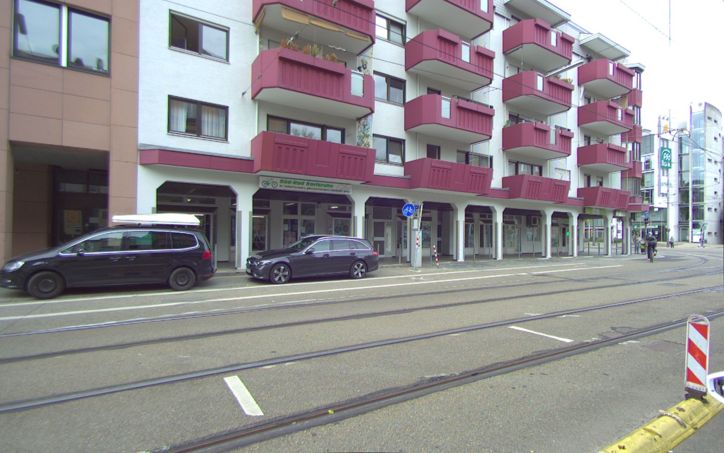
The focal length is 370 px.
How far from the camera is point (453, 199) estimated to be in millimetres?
19742

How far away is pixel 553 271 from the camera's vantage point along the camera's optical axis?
1461cm

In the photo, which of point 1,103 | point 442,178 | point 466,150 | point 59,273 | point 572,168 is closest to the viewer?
point 59,273

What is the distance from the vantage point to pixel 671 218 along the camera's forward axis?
240 feet

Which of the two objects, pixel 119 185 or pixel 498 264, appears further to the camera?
pixel 498 264

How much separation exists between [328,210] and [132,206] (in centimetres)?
986

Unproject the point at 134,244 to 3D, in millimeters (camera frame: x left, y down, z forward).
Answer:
(6055, 370, 9748)

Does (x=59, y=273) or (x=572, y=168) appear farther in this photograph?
(x=572, y=168)

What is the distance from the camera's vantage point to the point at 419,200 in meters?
16.7

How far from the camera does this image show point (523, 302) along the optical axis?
7.93 meters

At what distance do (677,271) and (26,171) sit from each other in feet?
80.6

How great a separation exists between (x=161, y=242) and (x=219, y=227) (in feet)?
23.0

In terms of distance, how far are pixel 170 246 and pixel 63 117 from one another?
16.7 ft

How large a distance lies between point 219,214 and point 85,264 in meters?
8.06

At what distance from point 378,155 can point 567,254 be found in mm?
14815

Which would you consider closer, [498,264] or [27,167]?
[27,167]

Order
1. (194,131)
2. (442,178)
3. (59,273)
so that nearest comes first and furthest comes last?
(59,273) → (194,131) → (442,178)

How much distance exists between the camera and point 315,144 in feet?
45.2

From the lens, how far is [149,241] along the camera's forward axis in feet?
32.7

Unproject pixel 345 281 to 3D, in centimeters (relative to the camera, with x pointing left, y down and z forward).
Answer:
(59, 154, 1138)

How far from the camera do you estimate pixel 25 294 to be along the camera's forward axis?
8761 millimetres

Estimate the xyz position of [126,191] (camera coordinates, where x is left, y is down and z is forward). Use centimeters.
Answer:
(753, -114, 1172)

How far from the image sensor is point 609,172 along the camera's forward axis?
29095mm
